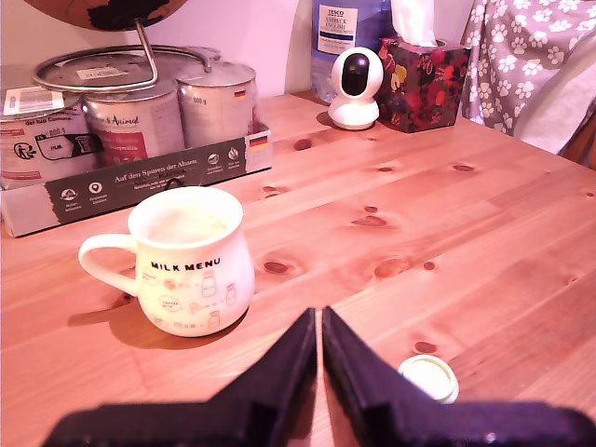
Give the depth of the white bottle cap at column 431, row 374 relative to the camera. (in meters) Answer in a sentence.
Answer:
The white bottle cap at column 431, row 374 has a depth from the camera of 0.267 meters.
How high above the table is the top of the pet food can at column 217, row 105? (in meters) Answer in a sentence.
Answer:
The top of the pet food can at column 217, row 105 is 0.118 meters above the table.
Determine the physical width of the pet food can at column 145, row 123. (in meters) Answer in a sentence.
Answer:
To grasp the pet food can at column 145, row 123, the gripper must open about 0.094 meters.
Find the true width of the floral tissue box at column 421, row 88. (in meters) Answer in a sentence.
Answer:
The floral tissue box at column 421, row 88 measures 0.123 meters across.
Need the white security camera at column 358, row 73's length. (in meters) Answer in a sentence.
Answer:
End to end, the white security camera at column 358, row 73 spans about 0.123 meters.
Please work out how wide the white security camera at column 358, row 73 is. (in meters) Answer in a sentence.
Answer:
The breadth of the white security camera at column 358, row 73 is about 0.069 meters.
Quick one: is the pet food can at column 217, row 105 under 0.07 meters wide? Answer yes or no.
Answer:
No
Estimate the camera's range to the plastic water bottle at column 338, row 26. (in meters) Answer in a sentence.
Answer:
The distance between the lens and the plastic water bottle at column 338, row 26 is 0.713 meters.
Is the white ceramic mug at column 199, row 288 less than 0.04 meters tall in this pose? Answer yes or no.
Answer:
No
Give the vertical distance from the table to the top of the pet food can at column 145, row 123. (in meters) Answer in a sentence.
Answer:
The top of the pet food can at column 145, row 123 is 0.116 meters above the table.
